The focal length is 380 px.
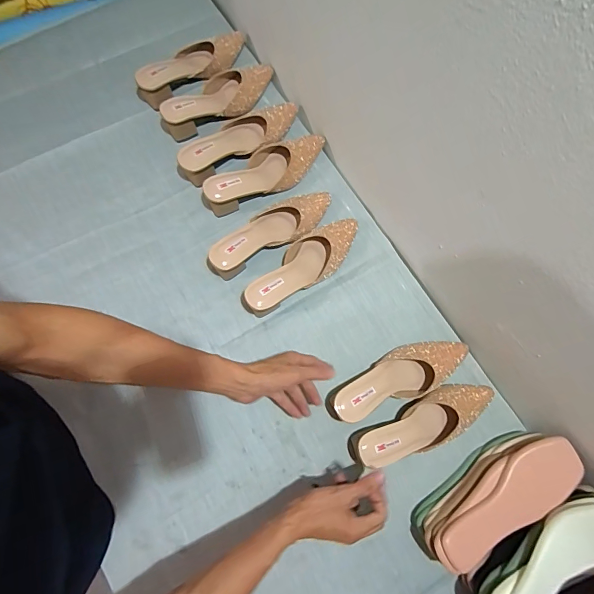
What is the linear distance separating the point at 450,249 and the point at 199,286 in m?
0.44

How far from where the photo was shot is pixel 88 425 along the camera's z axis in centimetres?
62.2

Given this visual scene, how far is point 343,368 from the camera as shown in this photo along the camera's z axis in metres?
0.68

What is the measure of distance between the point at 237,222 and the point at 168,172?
18.7 cm

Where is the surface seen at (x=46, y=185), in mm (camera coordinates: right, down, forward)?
(-497, -220, 756)

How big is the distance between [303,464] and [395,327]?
287 mm

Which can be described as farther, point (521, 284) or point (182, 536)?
point (182, 536)

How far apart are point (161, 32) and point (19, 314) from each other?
0.82m

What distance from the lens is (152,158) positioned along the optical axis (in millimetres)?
787

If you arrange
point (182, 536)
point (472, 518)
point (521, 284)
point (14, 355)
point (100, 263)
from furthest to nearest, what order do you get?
point (100, 263) → point (182, 536) → point (472, 518) → point (521, 284) → point (14, 355)

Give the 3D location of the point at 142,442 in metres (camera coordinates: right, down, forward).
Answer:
(-0.257, 0.241, 0.632)

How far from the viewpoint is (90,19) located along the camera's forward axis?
890 millimetres

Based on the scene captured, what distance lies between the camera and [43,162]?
760 mm

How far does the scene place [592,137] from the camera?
318 mm

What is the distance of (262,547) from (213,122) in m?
0.77

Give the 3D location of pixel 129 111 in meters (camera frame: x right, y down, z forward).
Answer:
(-0.371, -0.411, 0.845)

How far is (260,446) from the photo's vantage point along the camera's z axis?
64.8cm

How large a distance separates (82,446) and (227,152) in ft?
1.89

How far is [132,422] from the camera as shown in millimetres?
636

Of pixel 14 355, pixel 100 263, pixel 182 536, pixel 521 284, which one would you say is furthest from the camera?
pixel 100 263

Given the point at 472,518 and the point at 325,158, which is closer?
the point at 472,518

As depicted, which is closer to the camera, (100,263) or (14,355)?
(14,355)

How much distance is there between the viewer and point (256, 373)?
0.52 m
